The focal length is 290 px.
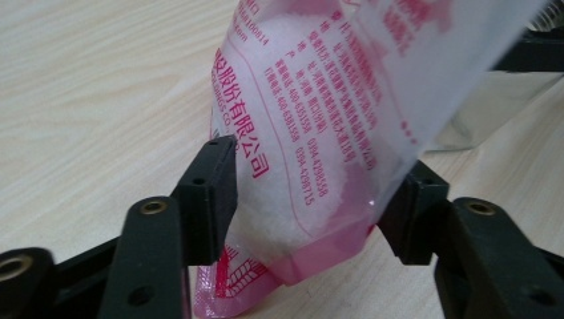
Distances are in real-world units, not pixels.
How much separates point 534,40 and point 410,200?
0.087 meters

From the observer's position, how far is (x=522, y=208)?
0.166 m

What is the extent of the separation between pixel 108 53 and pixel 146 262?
0.615 ft

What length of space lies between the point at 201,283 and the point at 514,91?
162 millimetres

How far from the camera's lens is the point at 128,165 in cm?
15.2

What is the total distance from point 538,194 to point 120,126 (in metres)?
0.250

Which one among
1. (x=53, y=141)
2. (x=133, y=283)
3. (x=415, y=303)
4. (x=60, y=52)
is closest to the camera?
(x=133, y=283)

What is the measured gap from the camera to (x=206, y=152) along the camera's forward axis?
3.56 inches

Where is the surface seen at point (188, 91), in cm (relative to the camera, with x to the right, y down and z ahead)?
(-6.0, -4.4, 18.3)

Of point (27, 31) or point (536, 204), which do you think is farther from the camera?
point (27, 31)

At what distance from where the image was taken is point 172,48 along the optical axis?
7.93 inches

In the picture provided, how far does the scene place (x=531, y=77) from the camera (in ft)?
0.413

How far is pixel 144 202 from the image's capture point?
7.3cm

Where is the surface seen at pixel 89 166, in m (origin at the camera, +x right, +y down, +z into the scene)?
(-0.099, 0.004, 0.148)

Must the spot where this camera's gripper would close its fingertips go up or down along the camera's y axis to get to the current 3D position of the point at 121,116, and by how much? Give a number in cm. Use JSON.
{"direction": "up", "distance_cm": 3.3}

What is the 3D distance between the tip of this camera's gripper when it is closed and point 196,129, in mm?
85

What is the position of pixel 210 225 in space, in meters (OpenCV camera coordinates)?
(-0.019, 0.017, 0.077)

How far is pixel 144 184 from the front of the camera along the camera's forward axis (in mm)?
147

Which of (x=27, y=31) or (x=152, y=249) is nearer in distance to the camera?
(x=152, y=249)

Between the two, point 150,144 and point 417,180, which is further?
point 150,144

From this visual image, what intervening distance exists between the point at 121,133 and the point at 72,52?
79 millimetres

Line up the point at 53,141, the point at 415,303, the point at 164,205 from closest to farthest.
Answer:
1. the point at 164,205
2. the point at 415,303
3. the point at 53,141

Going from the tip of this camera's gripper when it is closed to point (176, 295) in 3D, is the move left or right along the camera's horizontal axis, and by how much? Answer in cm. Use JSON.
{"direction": "left", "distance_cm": 2.7}

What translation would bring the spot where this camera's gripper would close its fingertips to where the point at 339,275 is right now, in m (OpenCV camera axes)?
(0.018, 0.047, 0.022)

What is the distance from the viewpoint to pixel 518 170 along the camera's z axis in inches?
7.09

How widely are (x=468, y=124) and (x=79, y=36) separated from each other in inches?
9.97

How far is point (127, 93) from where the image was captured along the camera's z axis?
0.176 metres
